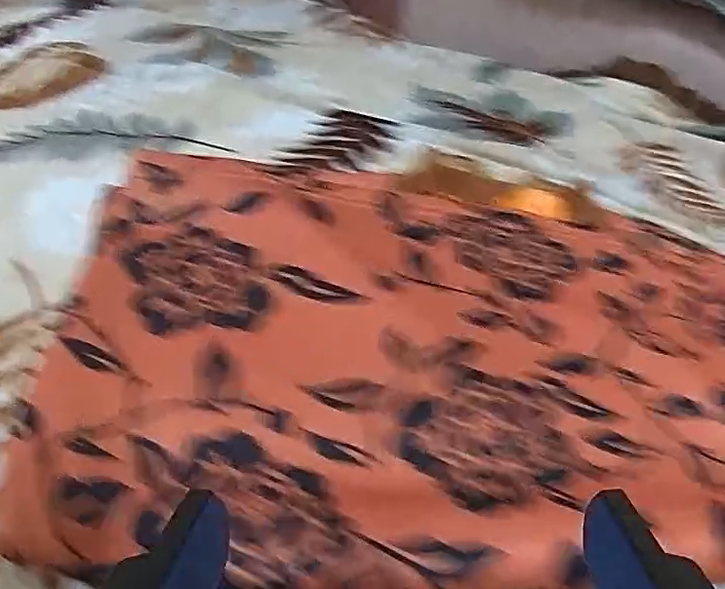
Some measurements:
**Question:** Checking: how far is the point at [115, 277] from my camera right now?
(A) 0.27 meters
(B) 0.46 meters
**Answer:** (A)

**Question:** What's the camera's distance to the point at [452, 395]?
(A) 0.25 meters
(B) 0.14 meters
(C) 0.08 meters
**Answer:** (A)

**Question:** Nearer to camera: the point at [382, 487], or the point at [84, 24]?
(A) the point at [382, 487]
(B) the point at [84, 24]
**Answer:** (A)

